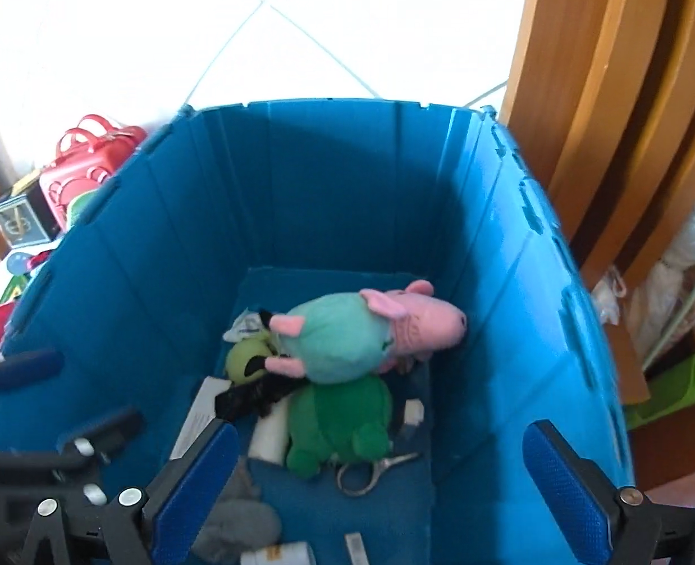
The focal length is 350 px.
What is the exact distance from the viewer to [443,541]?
11.10 inches

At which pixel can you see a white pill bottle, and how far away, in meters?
[278, 561], 0.268 meters

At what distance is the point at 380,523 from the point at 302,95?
2.330 feet

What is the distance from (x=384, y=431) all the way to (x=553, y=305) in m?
0.215

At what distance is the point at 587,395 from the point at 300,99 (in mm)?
436

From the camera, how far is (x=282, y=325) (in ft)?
1.047

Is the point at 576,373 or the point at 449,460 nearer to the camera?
the point at 576,373

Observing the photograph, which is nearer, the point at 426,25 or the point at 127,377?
the point at 127,377

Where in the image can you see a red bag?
(90,154)

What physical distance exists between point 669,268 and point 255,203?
3.158 ft

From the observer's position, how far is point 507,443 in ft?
0.715

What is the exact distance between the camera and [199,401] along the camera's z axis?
15.84 inches

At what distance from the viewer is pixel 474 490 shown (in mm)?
254

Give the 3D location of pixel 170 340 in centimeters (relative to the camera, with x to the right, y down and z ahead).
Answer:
(-21.5, 6.4, 37.4)

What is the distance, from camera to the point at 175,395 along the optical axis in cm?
37.5

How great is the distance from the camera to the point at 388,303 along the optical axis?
32.5 cm

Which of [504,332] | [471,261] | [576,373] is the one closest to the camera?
[576,373]

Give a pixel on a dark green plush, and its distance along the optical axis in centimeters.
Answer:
(341, 420), 33.7 centimeters

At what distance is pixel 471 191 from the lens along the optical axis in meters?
0.372

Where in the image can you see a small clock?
(19, 218)

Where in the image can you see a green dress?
[354, 331]

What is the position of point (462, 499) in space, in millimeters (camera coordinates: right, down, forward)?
(107, 207, 269)

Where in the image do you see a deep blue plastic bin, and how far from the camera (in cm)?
(550, 331), 19.1 cm
